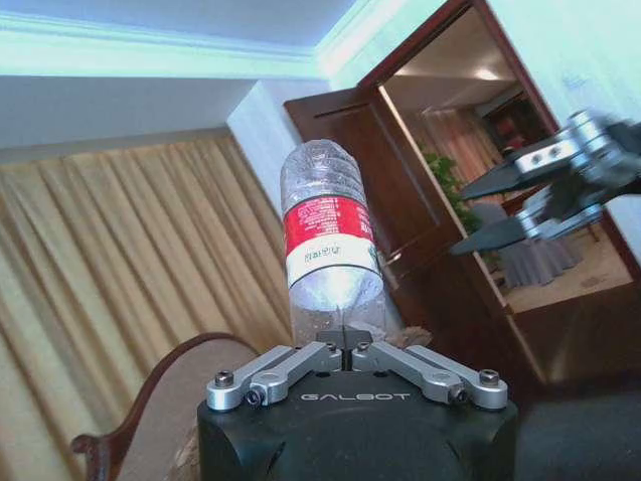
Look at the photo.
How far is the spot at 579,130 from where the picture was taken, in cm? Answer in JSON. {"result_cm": 22.3}
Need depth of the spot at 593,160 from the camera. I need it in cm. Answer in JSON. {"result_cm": 22.2}
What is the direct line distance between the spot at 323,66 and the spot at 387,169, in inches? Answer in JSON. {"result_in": 39.3}
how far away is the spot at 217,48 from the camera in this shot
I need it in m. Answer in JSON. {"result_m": 2.259}
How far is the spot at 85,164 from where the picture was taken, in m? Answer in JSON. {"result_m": 2.386}
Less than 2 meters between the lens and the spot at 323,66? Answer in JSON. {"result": false}
